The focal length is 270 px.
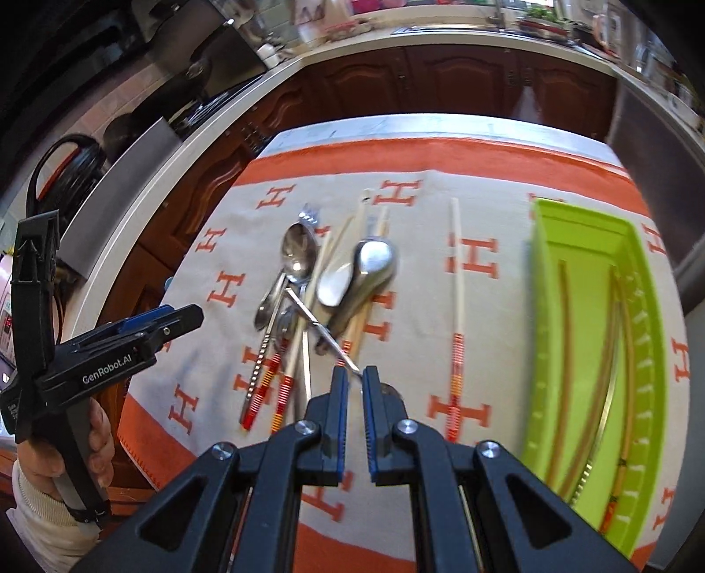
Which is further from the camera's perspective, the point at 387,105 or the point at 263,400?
the point at 387,105

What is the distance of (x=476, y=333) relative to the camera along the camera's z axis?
19.2cm

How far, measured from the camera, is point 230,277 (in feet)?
0.98

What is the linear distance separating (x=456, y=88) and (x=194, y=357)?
3.252 ft

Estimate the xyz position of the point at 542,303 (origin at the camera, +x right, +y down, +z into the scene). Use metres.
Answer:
(0.137, -0.001, 0.161)

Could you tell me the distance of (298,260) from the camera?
0.26 m

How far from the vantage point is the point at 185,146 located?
400mm

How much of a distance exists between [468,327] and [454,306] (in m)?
0.02

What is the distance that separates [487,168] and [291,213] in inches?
9.86

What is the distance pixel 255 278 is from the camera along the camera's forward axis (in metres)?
0.28

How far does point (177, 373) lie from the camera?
257 mm

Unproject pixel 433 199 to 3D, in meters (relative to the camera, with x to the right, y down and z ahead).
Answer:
(0.086, -0.111, 0.266)

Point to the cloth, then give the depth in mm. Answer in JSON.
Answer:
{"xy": [494, 353], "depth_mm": 181}

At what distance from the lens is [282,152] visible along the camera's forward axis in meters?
0.42

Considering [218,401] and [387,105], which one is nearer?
[218,401]

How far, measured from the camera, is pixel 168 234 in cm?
42.5

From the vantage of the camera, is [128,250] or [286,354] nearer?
[286,354]

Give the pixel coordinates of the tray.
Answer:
[634,273]

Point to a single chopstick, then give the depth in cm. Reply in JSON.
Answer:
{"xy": [458, 317], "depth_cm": 20.2}

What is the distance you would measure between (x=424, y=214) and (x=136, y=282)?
19.08 inches
